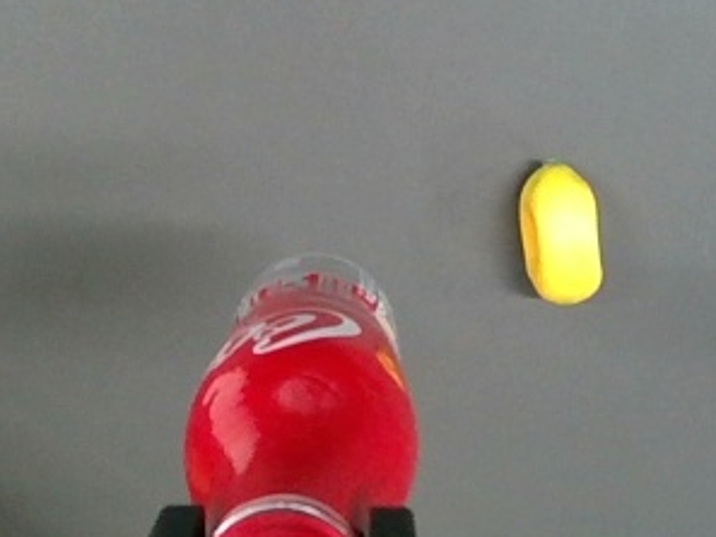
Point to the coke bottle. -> x=297, y=432
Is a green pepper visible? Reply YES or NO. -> NO
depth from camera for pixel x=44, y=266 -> Approx. 57.6 centimetres
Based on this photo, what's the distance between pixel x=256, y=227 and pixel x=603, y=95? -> Approx. 22.3 centimetres
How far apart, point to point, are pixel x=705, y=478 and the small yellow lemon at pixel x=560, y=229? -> Approx. 23.4 centimetres
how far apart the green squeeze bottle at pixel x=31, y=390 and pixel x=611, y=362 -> No green squeeze bottle in view, so I can't say.
